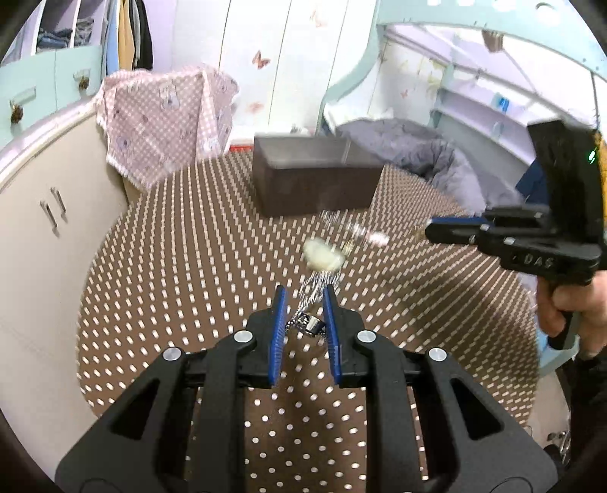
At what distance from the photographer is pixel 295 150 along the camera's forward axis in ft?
0.796

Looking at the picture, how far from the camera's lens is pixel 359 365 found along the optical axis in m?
0.067

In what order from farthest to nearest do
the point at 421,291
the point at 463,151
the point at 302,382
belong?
the point at 463,151 → the point at 421,291 → the point at 302,382

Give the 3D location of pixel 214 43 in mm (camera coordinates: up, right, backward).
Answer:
(1218, -576, -1036)

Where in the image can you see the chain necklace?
(316, 283)

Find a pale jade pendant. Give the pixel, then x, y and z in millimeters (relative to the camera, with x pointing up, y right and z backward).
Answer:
[324,256], at (-21, 18, -221)

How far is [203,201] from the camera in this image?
0.260 meters

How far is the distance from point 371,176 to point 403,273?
0.118 metres

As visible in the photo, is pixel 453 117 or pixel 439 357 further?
pixel 453 117

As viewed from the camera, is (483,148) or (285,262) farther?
(483,148)

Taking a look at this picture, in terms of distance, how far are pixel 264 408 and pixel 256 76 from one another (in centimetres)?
168.9

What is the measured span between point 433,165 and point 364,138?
45.6 cm

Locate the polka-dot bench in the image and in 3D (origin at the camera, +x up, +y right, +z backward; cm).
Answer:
(182,273), at (-3.4, -10.5, -18.0)

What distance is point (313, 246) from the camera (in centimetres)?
23.0

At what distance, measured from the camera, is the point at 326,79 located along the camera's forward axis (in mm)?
1431

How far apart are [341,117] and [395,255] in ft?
4.975

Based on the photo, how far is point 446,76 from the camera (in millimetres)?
1492

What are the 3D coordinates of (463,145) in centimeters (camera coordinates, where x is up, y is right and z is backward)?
(77.5, 139.0, -159.3)

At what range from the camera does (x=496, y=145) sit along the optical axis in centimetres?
125.3

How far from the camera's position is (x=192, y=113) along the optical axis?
737mm
